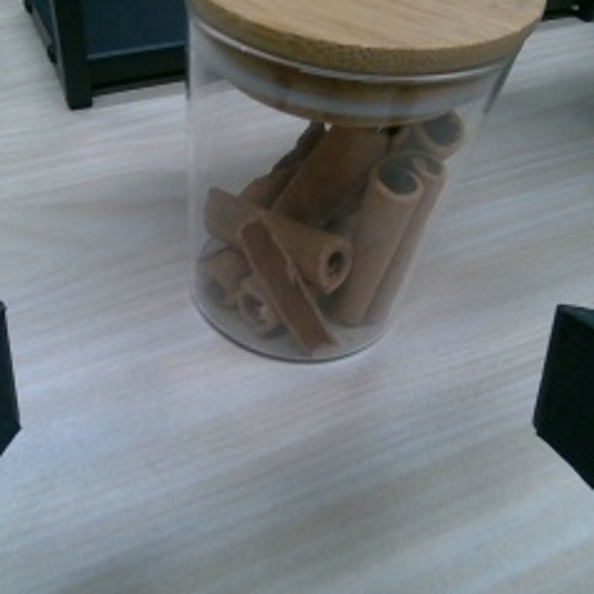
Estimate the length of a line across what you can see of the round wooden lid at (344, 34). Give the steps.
Actual span ≈ 4.9 cm
Edges: (230, 34), (525, 34)
Apparent span = 525 - 230 = 295 px
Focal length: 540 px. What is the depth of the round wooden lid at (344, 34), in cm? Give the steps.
Depth = focal length * actual span / apparent span = 540 * 4.9 / 295 = 9.0 cm
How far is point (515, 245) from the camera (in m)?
0.19
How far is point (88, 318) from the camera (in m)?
0.16
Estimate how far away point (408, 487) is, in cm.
13.0
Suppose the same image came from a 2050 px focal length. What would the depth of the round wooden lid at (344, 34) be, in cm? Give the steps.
Depth = focal length * actual span / apparent span = 2050 * 4.9 / 295 = 34.1 cm
